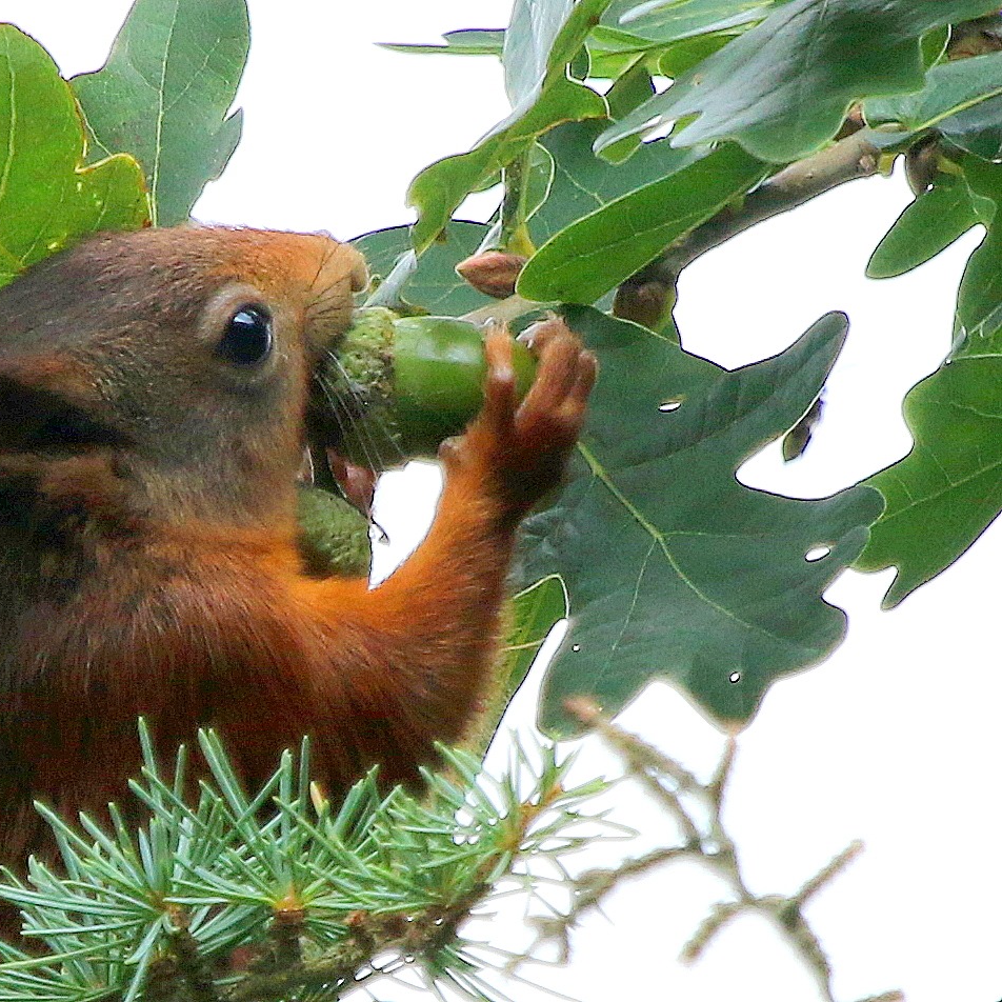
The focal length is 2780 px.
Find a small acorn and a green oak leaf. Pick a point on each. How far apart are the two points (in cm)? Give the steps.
Small acorn: pixel (332, 535), depth ≈ 33.7 cm
Green oak leaf: pixel (688, 530), depth ≈ 31.0 cm
Difference in the image plane ≈ 3.9 cm
Depth difference = 33.7 - 31.0 = 2.7 cm
Straight-line distance = √(difference in the image plane² + depth difference²) = √(3.9² + 2.7²) = 4.7 cm
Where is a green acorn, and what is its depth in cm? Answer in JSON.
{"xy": [409, 383], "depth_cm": 32.3}
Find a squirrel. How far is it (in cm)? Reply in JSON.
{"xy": [151, 554], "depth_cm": 33.1}
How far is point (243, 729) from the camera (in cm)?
31.7
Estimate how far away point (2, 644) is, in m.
0.32
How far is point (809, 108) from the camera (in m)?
0.28
